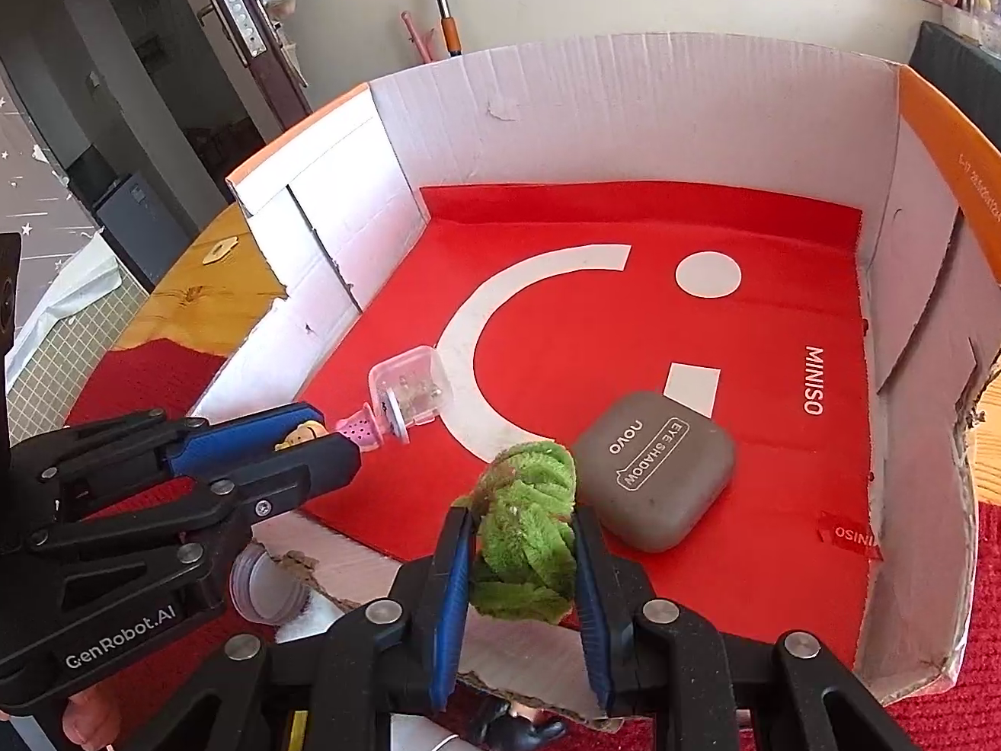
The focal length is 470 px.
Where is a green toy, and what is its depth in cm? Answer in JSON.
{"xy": [522, 501], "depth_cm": 10.7}
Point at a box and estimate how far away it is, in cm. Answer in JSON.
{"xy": [815, 123], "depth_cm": 14.8}
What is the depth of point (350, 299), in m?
0.257
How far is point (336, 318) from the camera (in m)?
0.248
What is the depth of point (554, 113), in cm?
20.7
